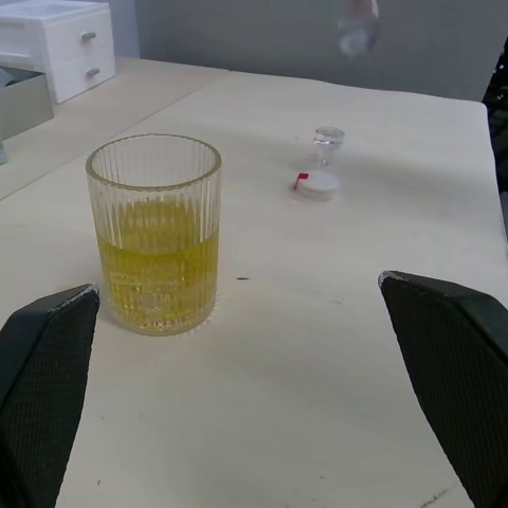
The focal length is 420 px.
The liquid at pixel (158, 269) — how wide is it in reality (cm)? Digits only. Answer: 6.4
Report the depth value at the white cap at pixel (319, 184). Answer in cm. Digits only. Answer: 37.7
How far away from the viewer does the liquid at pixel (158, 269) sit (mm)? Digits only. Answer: 218
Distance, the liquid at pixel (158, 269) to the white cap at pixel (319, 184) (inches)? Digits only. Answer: 8.5
